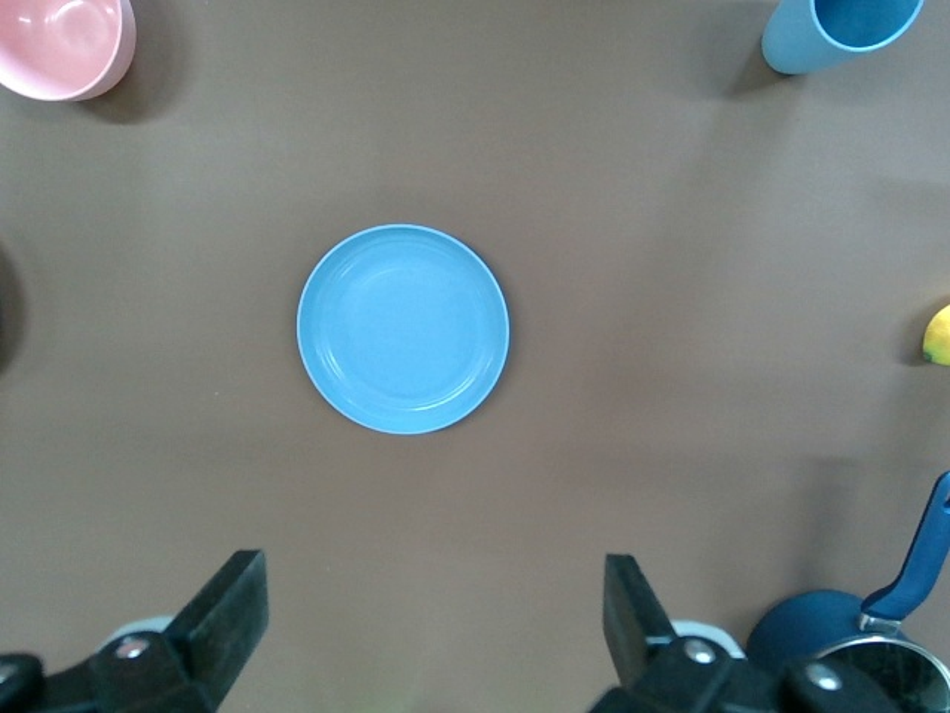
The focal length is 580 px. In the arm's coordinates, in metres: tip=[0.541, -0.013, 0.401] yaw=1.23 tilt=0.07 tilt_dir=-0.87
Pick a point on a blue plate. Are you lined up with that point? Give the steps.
Blue plate: at (401, 330)
Where the gripper would land: (479, 346)
Gap right in the image ≈ -0.075 m
Gap up in the image ≈ 0.016 m
Image right, in the arm's axes = (cos(yaw), sin(yaw)) = (cos(1.23), sin(1.23)) = (0.334, 0.942)
Image up, in the arm's axes = (-sin(yaw), cos(yaw)) = (-0.942, 0.334)
Move = gap right × image right + gap up × image up = -0.075 × (0.334, 0.942) + 0.016 × (-0.942, 0.334) = (-0.040, -0.065) m
Target = tip + move = (0.541, -0.013) + (-0.040, -0.065) = (0.501, -0.078) m
Distance to move = √((-0.040)² + (-0.065)²) = 0.076 m
Lined up (within 0.02 m)? 0.076 ≥ 0.02, so no
